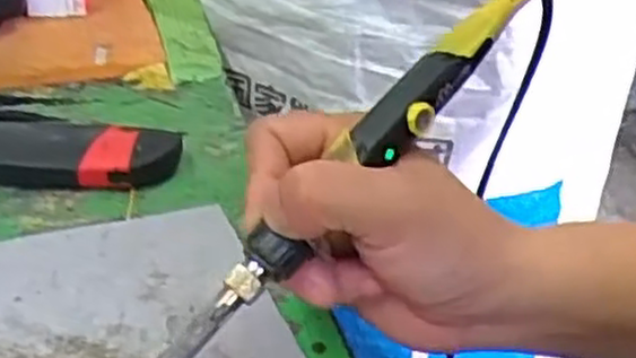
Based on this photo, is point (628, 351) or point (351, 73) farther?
point (351, 73)

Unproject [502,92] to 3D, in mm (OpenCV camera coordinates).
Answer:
(111, -53, 525)

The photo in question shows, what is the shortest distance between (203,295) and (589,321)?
0.146 metres

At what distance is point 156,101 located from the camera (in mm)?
502

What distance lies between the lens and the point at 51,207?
0.408 m

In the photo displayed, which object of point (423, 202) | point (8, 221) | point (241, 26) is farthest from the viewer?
point (241, 26)

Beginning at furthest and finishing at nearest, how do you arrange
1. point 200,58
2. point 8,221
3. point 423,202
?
point 200,58 > point 8,221 > point 423,202

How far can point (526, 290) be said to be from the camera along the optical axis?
0.300 m

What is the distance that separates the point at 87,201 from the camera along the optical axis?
0.411 meters

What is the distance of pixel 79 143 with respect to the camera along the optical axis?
42.3 centimetres

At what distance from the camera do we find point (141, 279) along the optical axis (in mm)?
347

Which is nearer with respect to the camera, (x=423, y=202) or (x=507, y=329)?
(x=423, y=202)

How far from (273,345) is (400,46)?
25.3cm

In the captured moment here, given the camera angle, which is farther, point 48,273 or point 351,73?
point 351,73

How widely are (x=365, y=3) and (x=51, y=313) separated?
279mm

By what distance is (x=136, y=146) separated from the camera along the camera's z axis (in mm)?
418

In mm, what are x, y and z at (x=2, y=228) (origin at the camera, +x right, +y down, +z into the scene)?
(-140, 22, 389)

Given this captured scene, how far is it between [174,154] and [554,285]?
20.5 centimetres

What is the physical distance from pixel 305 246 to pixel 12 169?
0.192 metres

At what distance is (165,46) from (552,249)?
31.6 cm

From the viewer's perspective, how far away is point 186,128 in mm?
473

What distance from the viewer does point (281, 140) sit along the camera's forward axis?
1.006 feet

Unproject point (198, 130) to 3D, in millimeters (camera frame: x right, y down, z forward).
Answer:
(-65, -26, 471)
